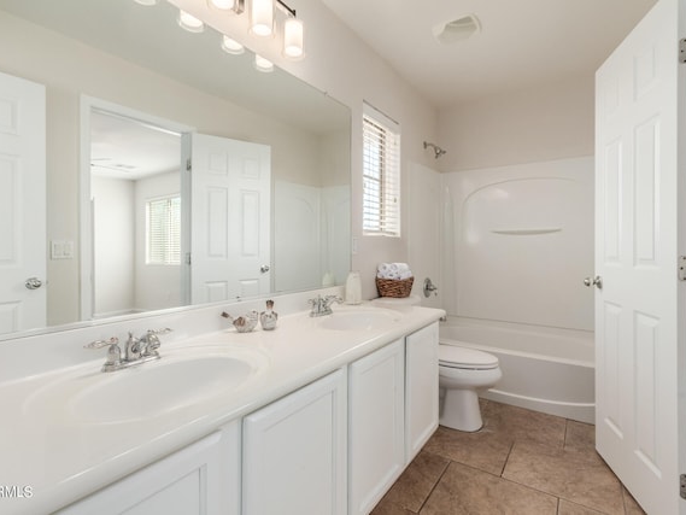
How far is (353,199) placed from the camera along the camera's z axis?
6.96 ft

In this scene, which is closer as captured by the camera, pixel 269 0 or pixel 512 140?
pixel 269 0

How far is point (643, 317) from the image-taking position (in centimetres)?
141

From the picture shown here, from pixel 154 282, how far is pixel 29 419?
55 cm

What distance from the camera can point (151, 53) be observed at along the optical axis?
110cm

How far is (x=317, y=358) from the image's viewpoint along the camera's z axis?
1015 millimetres

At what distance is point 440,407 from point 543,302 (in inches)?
55.5

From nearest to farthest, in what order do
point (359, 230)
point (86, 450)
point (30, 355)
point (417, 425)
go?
point (86, 450)
point (30, 355)
point (417, 425)
point (359, 230)

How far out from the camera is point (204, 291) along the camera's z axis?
4.24 feet

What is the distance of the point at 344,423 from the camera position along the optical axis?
111 cm

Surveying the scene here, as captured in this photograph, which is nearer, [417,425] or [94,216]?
[94,216]

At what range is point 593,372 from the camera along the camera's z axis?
7.17ft

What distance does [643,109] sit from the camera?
1.41 metres

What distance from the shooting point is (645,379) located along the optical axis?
4.59ft

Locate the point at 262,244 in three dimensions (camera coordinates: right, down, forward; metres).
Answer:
(-0.37, -0.06, 1.55)

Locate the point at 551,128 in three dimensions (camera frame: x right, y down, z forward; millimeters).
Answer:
(1752, -1083, 2882)

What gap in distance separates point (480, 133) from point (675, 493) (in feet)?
9.17

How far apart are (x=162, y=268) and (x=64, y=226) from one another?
308mm

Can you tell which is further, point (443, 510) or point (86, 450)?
point (443, 510)

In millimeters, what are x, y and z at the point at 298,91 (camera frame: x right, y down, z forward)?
(-228, -846, 1710)

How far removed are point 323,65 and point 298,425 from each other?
1.80 m

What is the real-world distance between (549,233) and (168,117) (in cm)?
295

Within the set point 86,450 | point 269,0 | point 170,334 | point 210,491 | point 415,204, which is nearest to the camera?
point 86,450
